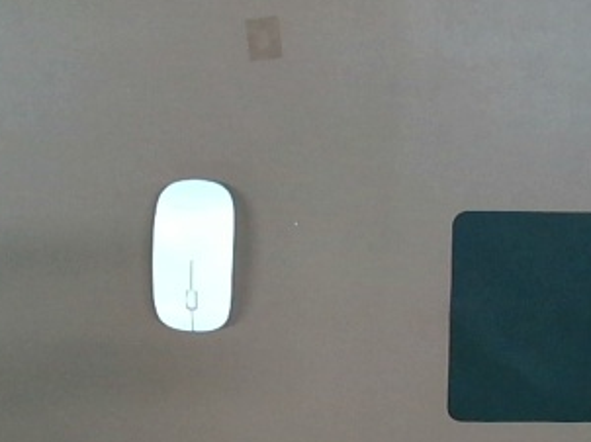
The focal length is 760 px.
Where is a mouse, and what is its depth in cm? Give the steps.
Position in the image: (194, 214)
Edge pixels: (193, 178), (193, 331)
Apparent size = 331 − 178 = 153 px
Physical size ≈ 11.3 cm
Distance = focal length × physical size ÷ apparent size = 760 × 11.3 ÷ 153 = 56.1 cm
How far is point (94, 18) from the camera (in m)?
0.538
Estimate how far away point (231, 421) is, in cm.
57.9
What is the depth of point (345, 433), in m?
0.581
